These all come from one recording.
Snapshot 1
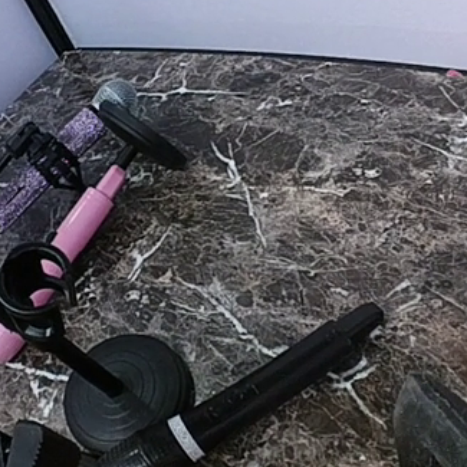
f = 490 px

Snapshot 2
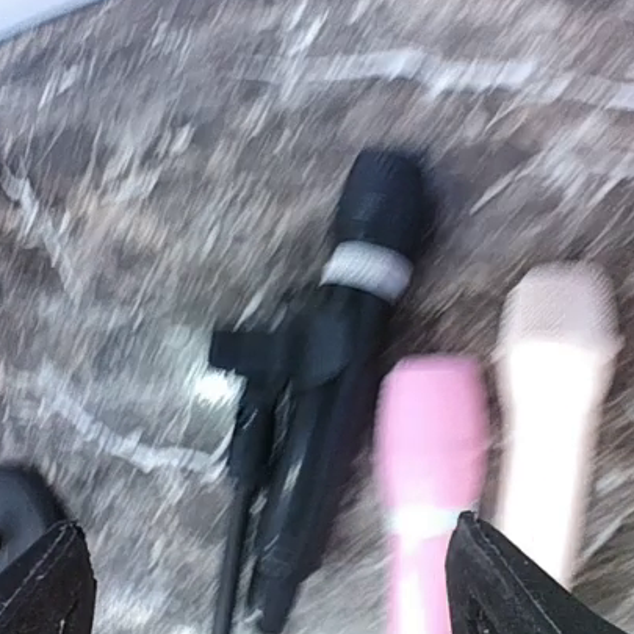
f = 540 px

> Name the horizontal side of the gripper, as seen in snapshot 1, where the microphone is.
Left.
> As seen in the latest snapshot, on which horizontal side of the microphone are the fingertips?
Left.
